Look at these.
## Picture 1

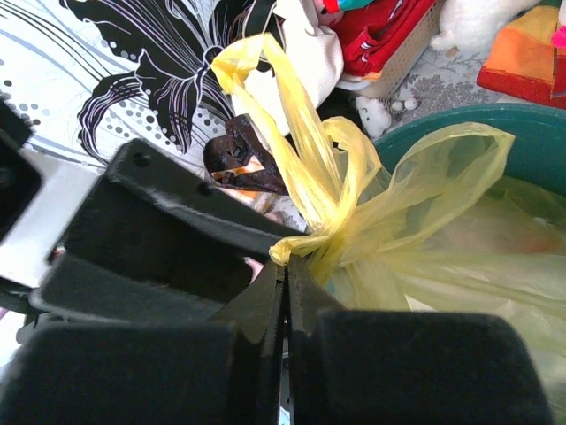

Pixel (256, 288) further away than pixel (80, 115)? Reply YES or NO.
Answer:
NO
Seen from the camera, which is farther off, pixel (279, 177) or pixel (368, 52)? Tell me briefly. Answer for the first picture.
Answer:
Pixel (279, 177), I'd say.
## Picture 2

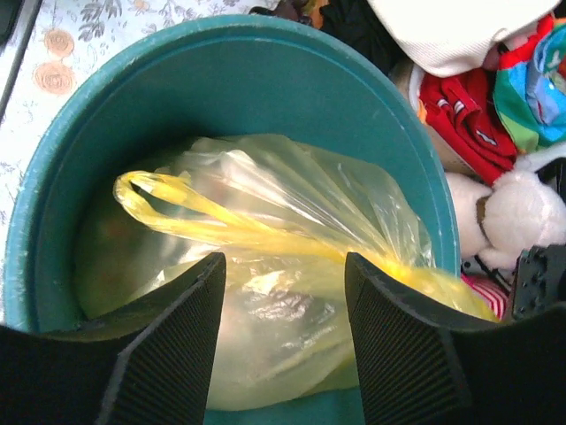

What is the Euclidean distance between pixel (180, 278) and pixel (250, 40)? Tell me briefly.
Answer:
Close to 5 inches.
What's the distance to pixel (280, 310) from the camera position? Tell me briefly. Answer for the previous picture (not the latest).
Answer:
Depth: 4 inches.
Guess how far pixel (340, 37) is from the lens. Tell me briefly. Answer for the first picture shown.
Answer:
Roughly 24 inches from the viewpoint.
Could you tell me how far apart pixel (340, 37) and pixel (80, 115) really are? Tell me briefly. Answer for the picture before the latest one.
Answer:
roughly 19 inches
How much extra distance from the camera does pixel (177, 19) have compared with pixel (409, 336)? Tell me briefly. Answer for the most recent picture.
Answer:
About 14 inches further away.
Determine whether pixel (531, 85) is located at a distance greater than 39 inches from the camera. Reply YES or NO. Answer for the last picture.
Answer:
NO
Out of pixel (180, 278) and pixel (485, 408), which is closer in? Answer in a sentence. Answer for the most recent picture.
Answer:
Pixel (485, 408) is closest.
